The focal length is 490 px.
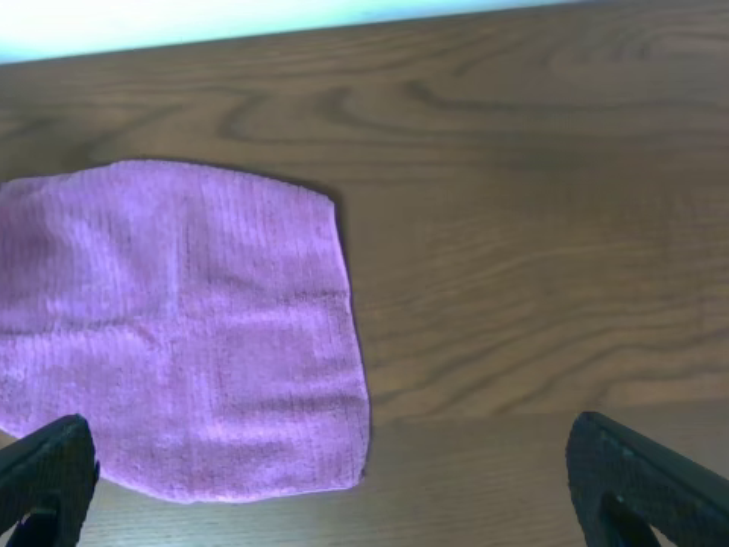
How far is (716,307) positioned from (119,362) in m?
0.466

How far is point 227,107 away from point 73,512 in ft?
1.322

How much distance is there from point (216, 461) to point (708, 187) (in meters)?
0.447

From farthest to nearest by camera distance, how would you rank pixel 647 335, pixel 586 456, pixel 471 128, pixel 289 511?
pixel 471 128, pixel 647 335, pixel 289 511, pixel 586 456

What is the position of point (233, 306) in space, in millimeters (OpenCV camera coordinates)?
(-105, 26, 387)

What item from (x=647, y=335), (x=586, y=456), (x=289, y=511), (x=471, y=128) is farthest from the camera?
(x=471, y=128)

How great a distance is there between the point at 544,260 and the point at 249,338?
0.242m

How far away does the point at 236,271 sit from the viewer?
0.395 meters

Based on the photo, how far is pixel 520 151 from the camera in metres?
0.425

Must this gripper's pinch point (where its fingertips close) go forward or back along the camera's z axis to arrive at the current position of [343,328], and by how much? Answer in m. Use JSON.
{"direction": "forward", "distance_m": 0.291}

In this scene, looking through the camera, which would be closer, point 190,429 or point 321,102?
point 190,429

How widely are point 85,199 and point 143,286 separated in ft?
0.311

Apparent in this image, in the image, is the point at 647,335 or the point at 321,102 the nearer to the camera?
the point at 647,335

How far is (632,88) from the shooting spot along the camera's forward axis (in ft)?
1.445

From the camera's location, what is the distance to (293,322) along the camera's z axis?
0.386 metres

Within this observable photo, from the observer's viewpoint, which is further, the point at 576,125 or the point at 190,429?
the point at 576,125

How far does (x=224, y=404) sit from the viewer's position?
372mm

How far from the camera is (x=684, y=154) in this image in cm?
42.7

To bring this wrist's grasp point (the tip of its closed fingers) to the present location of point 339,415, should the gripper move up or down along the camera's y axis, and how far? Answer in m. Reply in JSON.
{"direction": "down", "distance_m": 0.072}

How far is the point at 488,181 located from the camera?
16.47 inches

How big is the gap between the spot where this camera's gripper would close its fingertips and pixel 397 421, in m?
0.292

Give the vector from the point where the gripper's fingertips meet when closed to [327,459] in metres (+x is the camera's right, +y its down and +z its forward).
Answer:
(-0.020, 0.104, 0.270)

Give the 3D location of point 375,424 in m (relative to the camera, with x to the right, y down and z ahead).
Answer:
(0.008, 0.114, 0.374)

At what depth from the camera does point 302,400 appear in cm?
37.4

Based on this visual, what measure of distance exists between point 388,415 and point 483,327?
10.0 centimetres

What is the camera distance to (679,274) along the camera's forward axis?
0.404 metres

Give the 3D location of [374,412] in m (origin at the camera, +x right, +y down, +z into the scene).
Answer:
(0.007, 0.106, 0.376)
